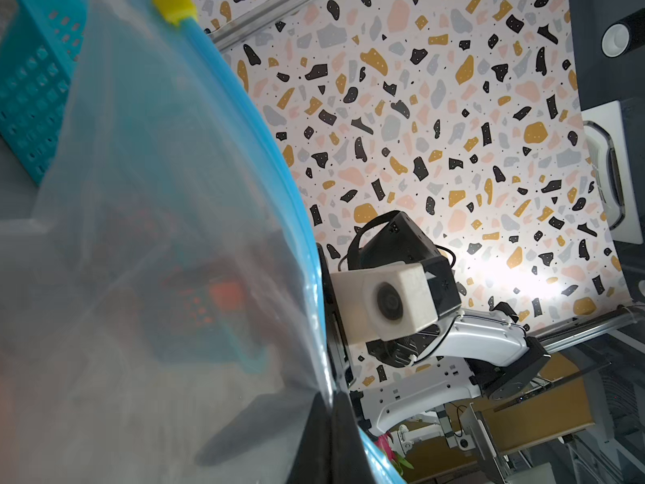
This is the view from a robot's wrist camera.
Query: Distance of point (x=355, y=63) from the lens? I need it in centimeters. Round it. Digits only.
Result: 66
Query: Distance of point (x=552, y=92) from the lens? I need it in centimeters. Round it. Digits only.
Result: 65
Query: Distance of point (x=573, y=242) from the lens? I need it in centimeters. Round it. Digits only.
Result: 71
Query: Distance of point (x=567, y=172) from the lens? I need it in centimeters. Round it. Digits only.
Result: 69
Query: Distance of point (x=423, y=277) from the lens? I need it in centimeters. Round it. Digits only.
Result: 14
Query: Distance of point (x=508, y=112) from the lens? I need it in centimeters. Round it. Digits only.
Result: 67
